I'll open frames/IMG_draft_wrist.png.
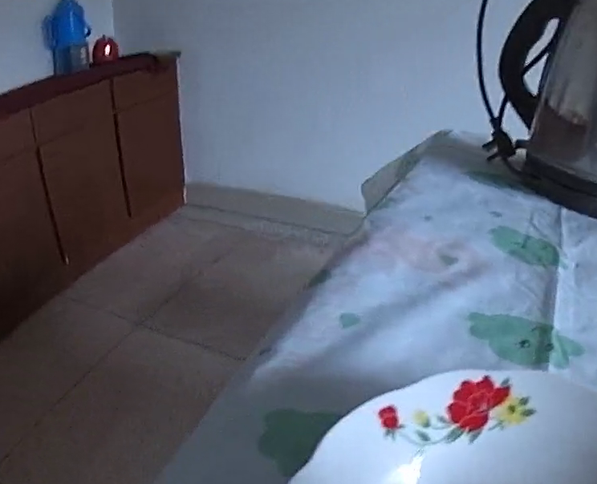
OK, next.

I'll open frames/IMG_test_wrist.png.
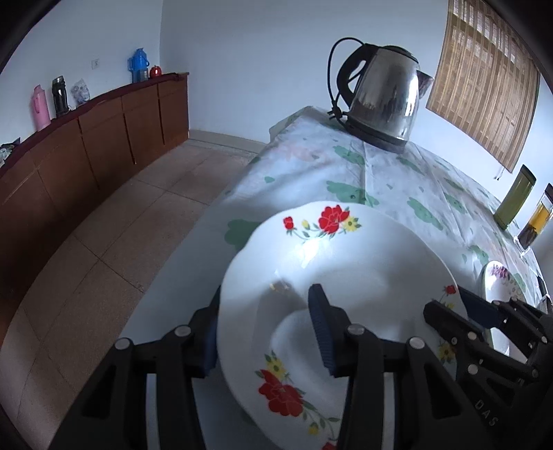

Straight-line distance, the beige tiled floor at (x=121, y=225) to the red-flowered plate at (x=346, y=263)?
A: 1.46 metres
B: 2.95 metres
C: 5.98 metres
A
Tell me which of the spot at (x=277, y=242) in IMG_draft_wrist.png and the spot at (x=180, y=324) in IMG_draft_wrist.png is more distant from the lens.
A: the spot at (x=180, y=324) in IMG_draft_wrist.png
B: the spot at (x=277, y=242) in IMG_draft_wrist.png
B
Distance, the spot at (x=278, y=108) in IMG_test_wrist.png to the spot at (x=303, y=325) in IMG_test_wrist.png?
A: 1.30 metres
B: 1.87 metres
B
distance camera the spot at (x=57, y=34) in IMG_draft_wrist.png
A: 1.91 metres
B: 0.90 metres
A
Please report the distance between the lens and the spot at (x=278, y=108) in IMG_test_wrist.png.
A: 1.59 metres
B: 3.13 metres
A
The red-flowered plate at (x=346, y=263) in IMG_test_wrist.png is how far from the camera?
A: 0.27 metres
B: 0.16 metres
B
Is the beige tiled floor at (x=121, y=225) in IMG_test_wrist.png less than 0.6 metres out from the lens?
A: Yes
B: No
B
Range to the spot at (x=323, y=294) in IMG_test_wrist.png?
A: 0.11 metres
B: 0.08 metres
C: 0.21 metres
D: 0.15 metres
A
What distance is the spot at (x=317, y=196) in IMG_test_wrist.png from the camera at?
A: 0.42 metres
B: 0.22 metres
B
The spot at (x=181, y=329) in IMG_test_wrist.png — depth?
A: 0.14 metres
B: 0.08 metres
B
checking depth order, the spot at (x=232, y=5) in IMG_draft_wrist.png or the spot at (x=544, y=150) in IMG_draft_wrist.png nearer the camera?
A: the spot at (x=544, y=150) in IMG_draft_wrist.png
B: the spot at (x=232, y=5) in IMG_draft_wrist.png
A
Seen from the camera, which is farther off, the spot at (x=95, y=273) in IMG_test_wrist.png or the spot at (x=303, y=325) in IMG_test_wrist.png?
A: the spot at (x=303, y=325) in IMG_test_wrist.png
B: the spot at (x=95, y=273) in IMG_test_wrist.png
B
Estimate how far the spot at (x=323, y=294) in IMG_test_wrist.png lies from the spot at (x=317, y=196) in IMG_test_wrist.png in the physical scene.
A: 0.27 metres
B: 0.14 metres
B
